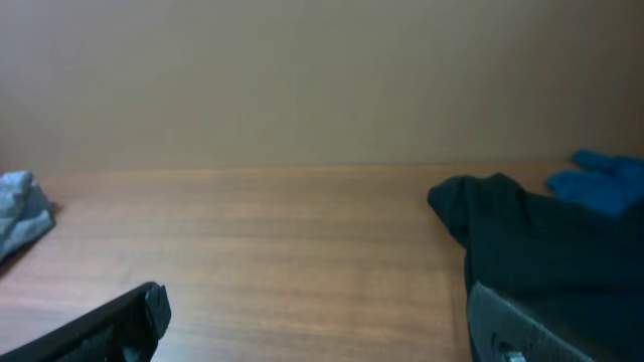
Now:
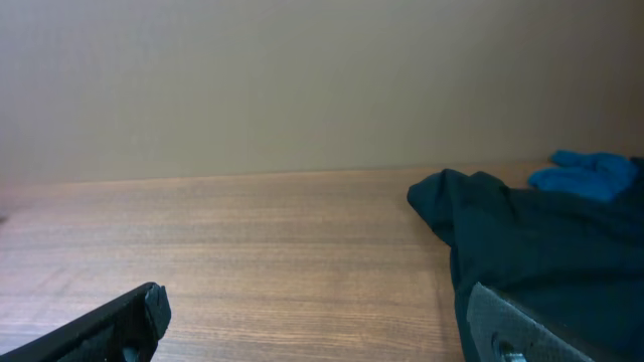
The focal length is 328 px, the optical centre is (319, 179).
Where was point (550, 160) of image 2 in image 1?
[571, 160]
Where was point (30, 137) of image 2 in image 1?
[77, 131]
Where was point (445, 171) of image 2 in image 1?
[464, 178]
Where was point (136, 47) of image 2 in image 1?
[171, 50]
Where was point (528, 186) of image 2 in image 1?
[545, 189]
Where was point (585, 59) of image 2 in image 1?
[614, 61]
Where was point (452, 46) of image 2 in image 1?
[477, 49]
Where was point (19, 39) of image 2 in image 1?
[66, 43]
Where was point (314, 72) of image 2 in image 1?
[340, 74]
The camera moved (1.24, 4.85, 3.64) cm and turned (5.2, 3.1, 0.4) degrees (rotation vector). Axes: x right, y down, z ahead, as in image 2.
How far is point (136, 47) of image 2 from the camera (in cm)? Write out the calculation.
In image 1: (171, 50)
Lens distortion: small
Corrected for the turn = (171, 50) rotated by (-5.2, -3.1, -0.4) degrees = (153, 82)
Parallax in y = 82 - 47 = 35 px
Pixels from centre = 82 - 179 = -97 px
Depth = (focal length * move down - pixels from centre * move ahead) / parallax = (328 * 4.85 - (-97) * 3.64) / 35 = (1590.8 - (-353.08)) / 35 = 1943.88 / 35 = 55.5 cm
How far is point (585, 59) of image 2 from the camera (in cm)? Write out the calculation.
In image 1: (614, 61)
Lens distortion: small
Corrected for the turn = (614, 61) rotated by (-5.2, -3.1, -0.4) degrees = (575, 96)
Parallax in y = 96 - 59 = 37 px
Pixels from centre = 96 - 179 = -83 px
Depth = (focal length * move down - pixels from centre * move ahead) / parallax = (328 * 4.85 - (-83) * 3.64) / 37 = (1590.8 - (-302.12)) / 37 = 1892.92 / 37 = 51.2 cm
